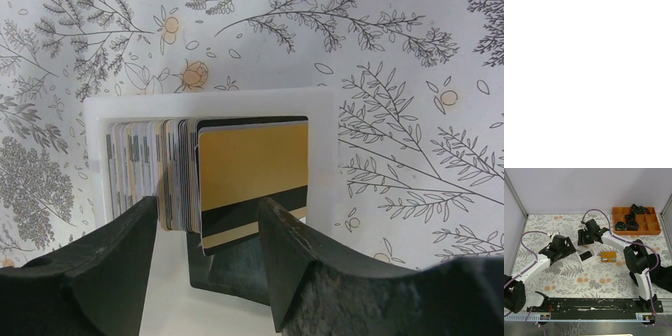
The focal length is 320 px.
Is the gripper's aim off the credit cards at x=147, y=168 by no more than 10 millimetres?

No.

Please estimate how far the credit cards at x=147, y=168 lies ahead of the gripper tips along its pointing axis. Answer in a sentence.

The credit cards at x=147, y=168 lie ahead of the gripper tips, along the gripper axis, by 15 millimetres.

